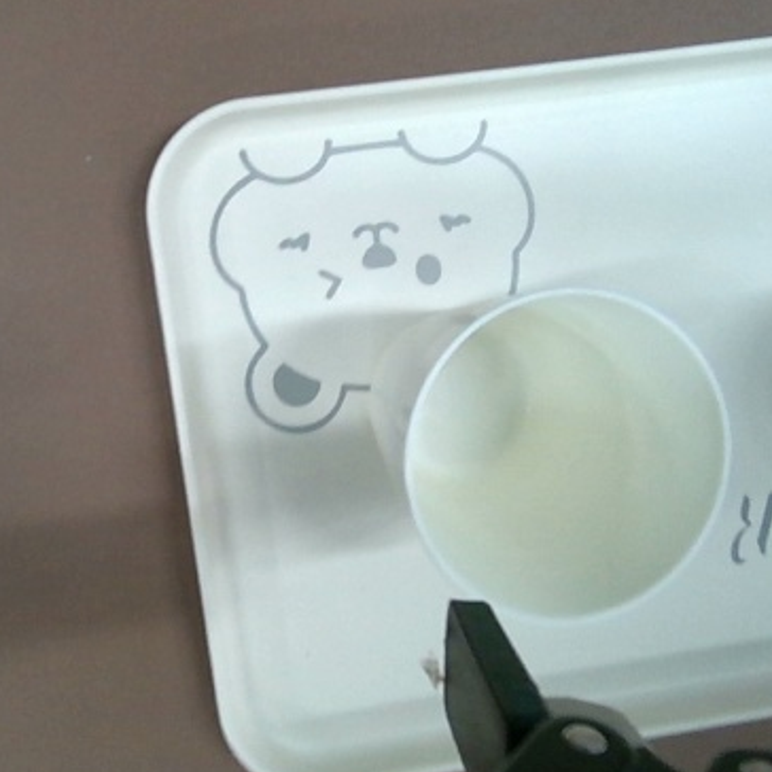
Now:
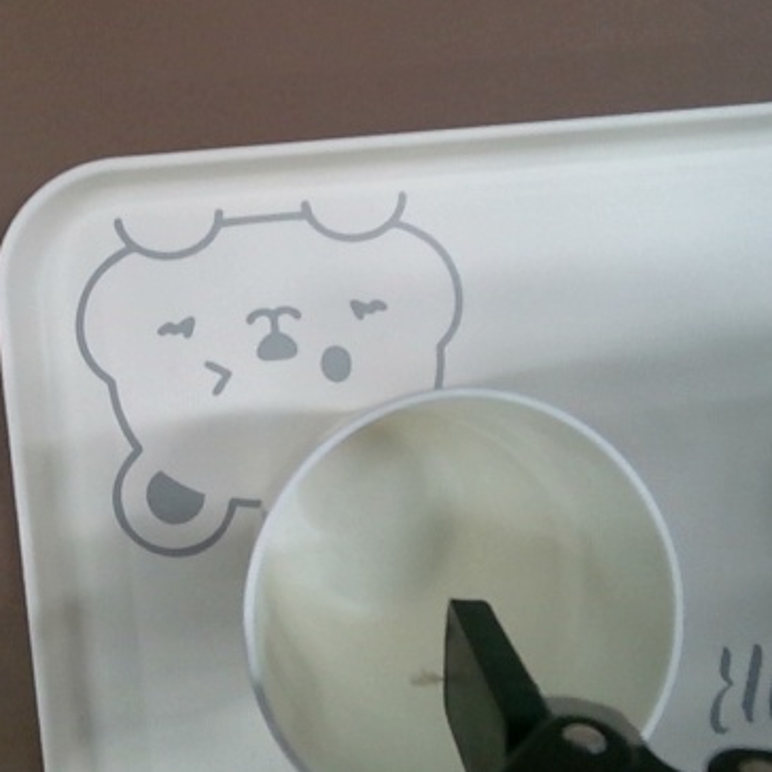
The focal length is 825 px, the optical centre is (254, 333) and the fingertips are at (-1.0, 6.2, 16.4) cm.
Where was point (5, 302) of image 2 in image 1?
[156, 225]
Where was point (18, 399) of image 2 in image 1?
[170, 308]
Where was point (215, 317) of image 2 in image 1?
[326, 232]
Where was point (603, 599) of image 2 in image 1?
[657, 451]
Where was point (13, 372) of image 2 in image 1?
[166, 284]
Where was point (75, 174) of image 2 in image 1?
[209, 115]
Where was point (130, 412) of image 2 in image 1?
[257, 315]
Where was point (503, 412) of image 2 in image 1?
[588, 305]
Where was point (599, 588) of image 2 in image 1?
[653, 443]
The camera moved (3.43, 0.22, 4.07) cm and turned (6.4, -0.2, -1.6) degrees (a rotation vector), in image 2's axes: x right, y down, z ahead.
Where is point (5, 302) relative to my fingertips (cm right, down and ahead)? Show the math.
Same point in image 1: (156, 225)
Lens distortion: small
Corrected for the turn = (156, 225) rotated by (-6.4, 0.2, 1.6) degrees = (161, 315)
Disparity in x = 161 − 5 = 156 px
Pixels from centre = 161 − 254 = -93 px
Depth = (focal length × move right − pixels from centre × move ahead) / disparity = (825 × 3.43 − (-93) × 4.07) / 156 = (2829.75 − (-378.51)) / 156 = 3208.26 / 156 = 20.6 cm
Right of the camera = (x − centre x) × depth / focal length = (5 − 254) × 20.6 / 825 = -6.2 cm
Down from the camera = (y − centre y) × depth / focal length = (302 − 333) × 20.6 / 825 = -0.8 cm
From the fingertips = (right, down, depth) − fingertips = (-6.2, -0.8, 20.6) − (-1.0, 6.2, 16.4) = (-5.2, -7.0, 4.2) cm
Between the fingers? no
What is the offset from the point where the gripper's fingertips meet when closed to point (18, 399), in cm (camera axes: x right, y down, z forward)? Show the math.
Same point in image 1: (170, 308)
Lens distortion: small
Corrected for the turn = (170, 308) rotated by (-6.4, 0.2, 1.6) degrees = (172, 398)
Disparity in x = 172 − 18 = 154 px
Pixels from centre = 172 − 254 = -82 px
Depth = (focal length × move right − pixels from centre × move ahead) / disparity = (825 × 3.43 − (-82) × 4.07) / 154 = (2829.75 − (-333.74)) / 154 = 3163.49 / 154 = 20.5 cm
Right of the camera = (x − centre x) × depth / focal length = (18 − 254) × 20.5 / 825 = -5.9 cm
Down from the camera = (y − centre y) × depth / focal length = (399 − 333) × 20.5 / 825 = 1.6 cm
From the fingertips = (right, down, depth) − fingertips = (-5.9, 1.6, 20.5) − (-1.0, 6.2, 16.4) = (-4.9, -4.6, 4.1) cm
Between the fingers? no
